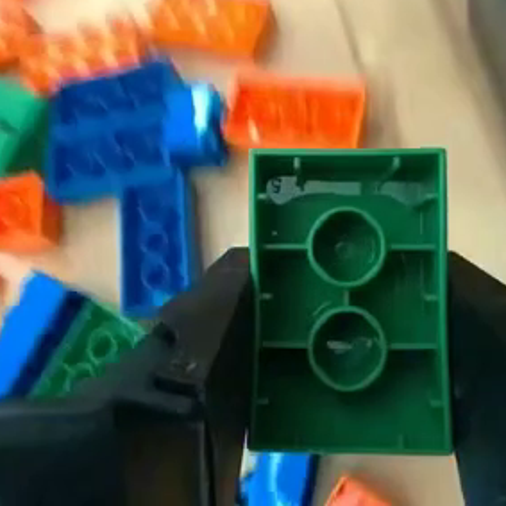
Which way across the photo must the small green studded plastic brick at (345, 204) be dragged so that it reaches the small blue square plastic brick at (192, 131)? Answer right or left.
left
Is the width of the small blue square plastic brick at (192, 131) smaller than 5 centimetres? Return a boolean.
True
I need the small blue block at (279, 467) at the small blue square plastic brick at (192, 131). Do I move it left or right in the picture?
left
Tell me if the small green studded plastic brick at (345, 204) is up or down from the small blue block at (279, 467) in this photo.
up
Does sliding the small blue square plastic brick at (192, 131) across to the small green studded plastic brick at (345, 204) bring it closer to the camera or take it farther from the camera?
closer
